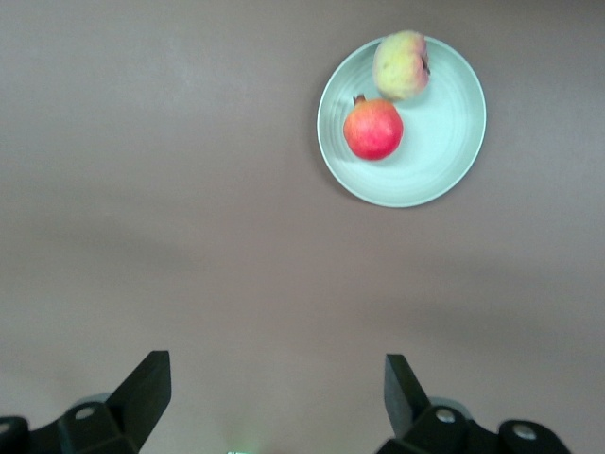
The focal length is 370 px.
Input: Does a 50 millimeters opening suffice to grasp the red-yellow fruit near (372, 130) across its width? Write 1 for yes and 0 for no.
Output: 0
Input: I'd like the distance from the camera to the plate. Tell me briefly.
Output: From the viewpoint of this photo, the plate is 500 millimeters away.
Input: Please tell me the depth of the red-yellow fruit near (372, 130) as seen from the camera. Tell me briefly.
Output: From where the picture was taken, the red-yellow fruit near (372, 130) is about 469 millimeters away.
